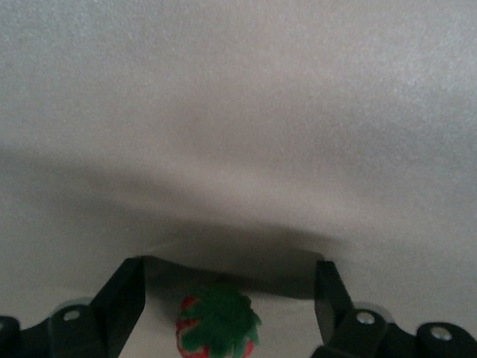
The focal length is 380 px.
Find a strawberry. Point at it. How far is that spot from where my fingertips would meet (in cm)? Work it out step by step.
Where the fingertips would meet: at (229, 288), depth: about 16.4 cm
Strawberry: at (216, 324), depth: about 12.9 cm
Ahead = object depth - fingertip depth = 12.9 - 16.4 = -3.5 cm
Right of the fingertips: about -0.2 cm
Down from the fingertips: about -0.1 cm
Total distance = sqrt(ahead^2 + right^2 + down^2) = sqrt((-3.5)^2 + (-0.2)^2 + (-0.1)^2) = 3.5 cm
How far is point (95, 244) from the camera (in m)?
0.15
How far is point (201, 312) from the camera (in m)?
0.13
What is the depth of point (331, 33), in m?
0.13
